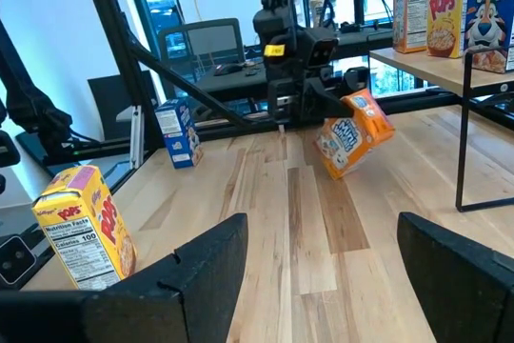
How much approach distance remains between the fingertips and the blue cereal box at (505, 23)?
24.9 cm

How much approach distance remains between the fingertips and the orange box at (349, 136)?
32.4 cm

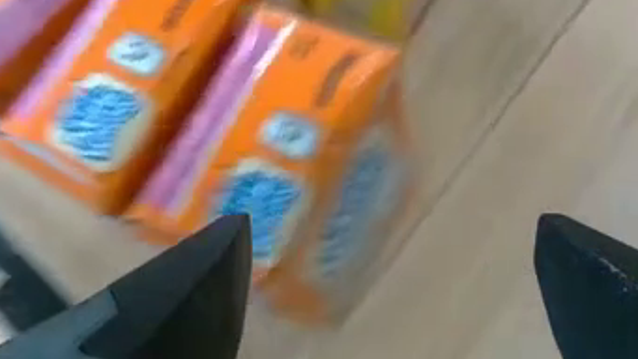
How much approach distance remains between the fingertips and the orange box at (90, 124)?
4.4 cm

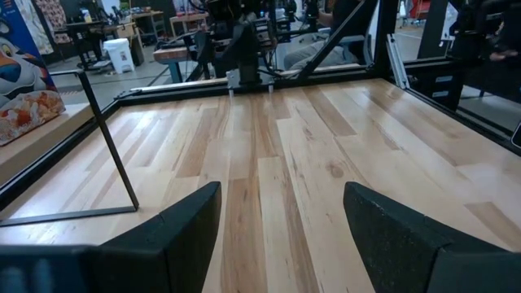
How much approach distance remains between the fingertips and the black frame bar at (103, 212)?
19.7 cm

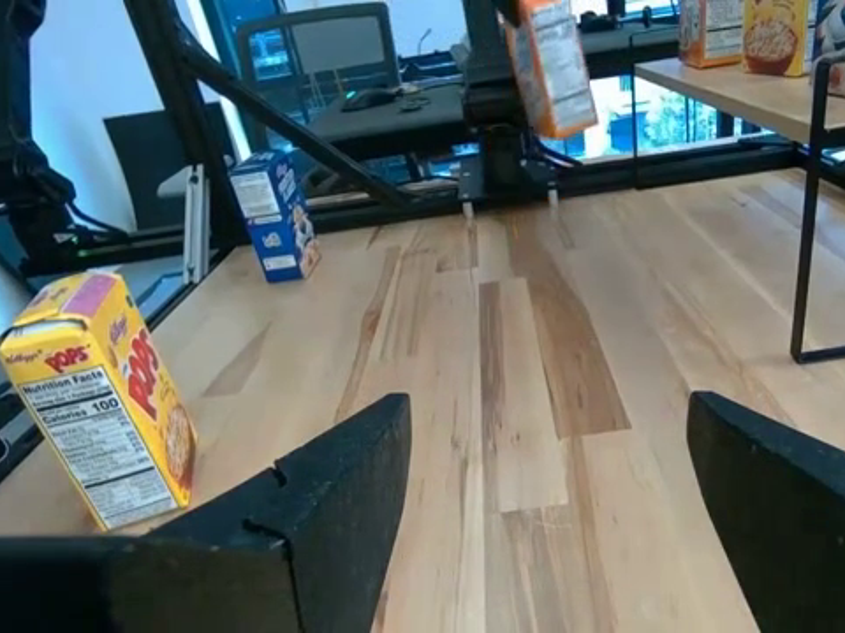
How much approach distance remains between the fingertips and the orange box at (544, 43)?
41.7 cm

